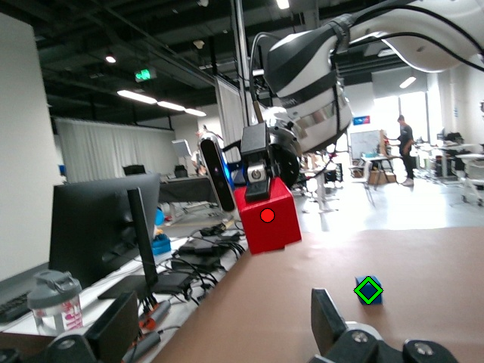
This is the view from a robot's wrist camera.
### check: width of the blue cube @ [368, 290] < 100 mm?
yes

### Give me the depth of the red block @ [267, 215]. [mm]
The depth is 282 mm.

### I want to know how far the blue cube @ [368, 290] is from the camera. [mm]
It's about 702 mm away.

